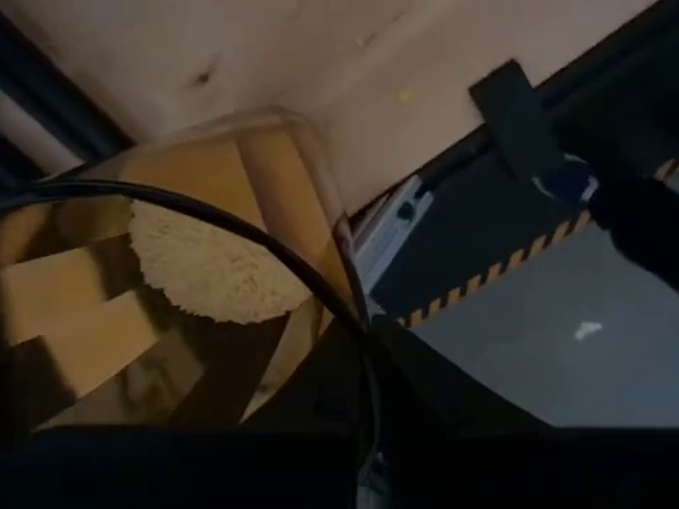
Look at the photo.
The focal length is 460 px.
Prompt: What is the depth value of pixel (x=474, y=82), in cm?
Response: 23.5 centimeters.

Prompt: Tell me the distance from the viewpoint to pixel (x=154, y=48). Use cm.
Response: 22.8 centimeters.

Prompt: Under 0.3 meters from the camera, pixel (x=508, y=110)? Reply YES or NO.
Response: YES.

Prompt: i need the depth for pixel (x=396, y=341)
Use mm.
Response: 89 millimeters.

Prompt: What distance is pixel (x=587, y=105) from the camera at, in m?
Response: 0.248 meters.

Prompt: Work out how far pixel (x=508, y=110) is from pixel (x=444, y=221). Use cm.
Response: 7.2 centimeters.

